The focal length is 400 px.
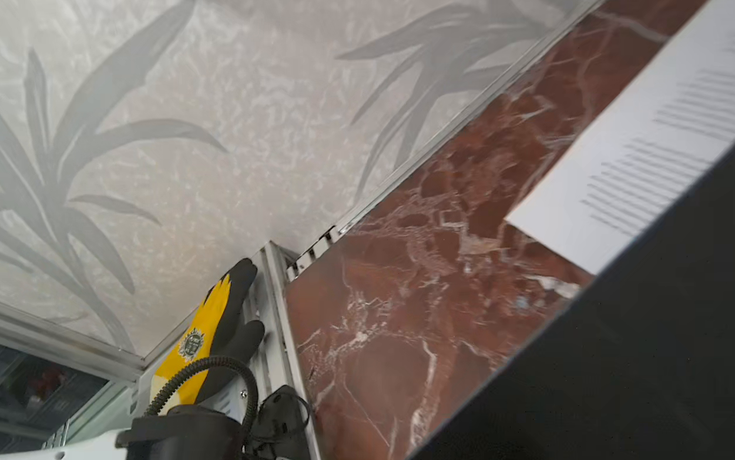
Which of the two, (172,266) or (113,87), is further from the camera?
(172,266)

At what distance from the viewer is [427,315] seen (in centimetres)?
34.6

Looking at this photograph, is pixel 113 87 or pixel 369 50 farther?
pixel 369 50

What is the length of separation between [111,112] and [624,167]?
47.1 cm

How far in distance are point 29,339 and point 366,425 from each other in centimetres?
46.2

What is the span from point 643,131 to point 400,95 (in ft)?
0.842

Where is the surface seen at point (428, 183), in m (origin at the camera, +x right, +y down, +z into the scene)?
(0.062, -0.043, 0.432)

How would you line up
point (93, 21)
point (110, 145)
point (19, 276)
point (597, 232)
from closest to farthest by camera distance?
point (597, 232), point (93, 21), point (110, 145), point (19, 276)

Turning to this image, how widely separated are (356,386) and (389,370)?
0.117 feet

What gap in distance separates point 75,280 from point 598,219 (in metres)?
0.583

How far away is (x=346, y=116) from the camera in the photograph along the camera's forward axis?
1.619 ft

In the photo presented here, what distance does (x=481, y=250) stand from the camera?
0.350 m

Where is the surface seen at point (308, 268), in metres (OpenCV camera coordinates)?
(-0.072, 0.046, 0.474)

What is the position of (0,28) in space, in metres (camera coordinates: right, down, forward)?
(-0.321, -0.163, 0.349)

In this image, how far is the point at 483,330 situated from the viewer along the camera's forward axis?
0.310 m

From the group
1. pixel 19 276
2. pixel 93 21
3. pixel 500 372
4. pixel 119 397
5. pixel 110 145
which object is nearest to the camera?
pixel 500 372

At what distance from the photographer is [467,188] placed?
397 mm

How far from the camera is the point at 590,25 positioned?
41.7cm

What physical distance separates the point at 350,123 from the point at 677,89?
30.7 centimetres

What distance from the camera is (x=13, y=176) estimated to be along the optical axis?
40.7cm

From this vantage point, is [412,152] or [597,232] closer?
[597,232]

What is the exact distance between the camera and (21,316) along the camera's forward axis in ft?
1.583

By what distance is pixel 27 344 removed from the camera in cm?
47.8
